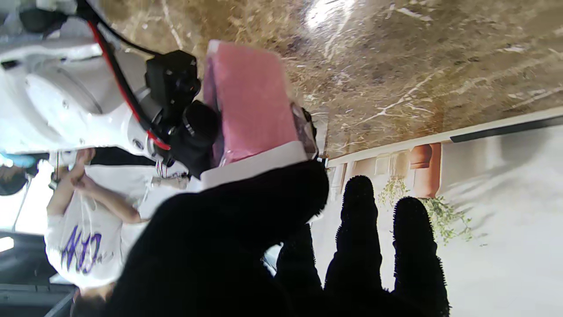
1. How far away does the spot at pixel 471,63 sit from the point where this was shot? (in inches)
About 12.8 in.
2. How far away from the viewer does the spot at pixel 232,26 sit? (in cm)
About 33.9 cm.
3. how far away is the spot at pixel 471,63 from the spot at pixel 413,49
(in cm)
About 8.5 cm.
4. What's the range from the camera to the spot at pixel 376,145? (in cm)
About 77.1 cm.
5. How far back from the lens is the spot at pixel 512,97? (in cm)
About 38.7 cm.
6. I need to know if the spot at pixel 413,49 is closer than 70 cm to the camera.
Yes.
